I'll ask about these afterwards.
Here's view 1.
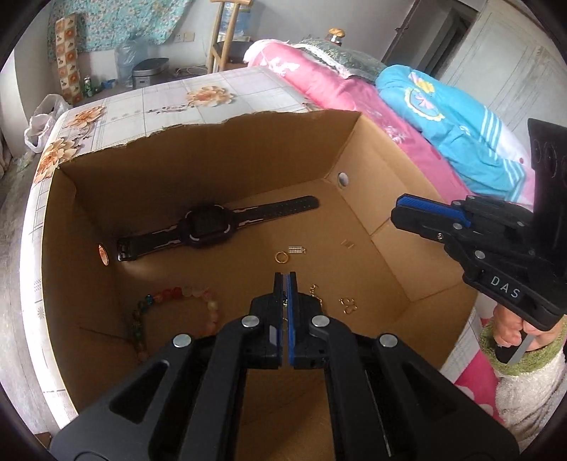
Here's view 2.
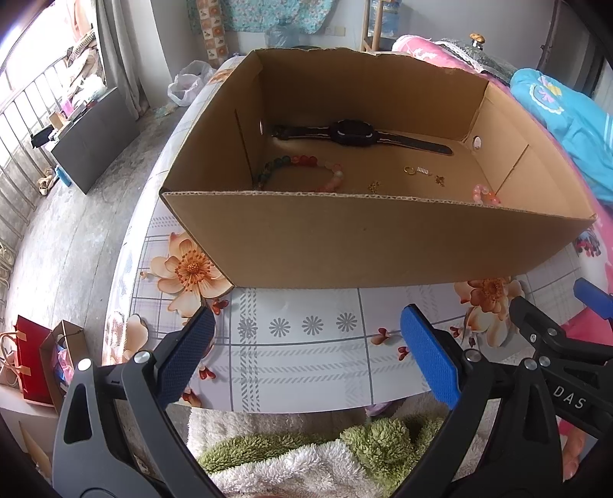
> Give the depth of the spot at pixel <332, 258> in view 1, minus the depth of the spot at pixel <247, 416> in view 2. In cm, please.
7.3
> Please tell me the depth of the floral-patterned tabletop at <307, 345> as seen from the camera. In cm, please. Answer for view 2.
15.9
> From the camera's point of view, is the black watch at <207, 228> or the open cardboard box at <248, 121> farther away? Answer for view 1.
black watch
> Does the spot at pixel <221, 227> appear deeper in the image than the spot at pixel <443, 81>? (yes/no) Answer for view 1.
No.
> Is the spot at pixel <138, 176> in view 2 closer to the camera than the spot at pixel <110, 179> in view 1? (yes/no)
No.
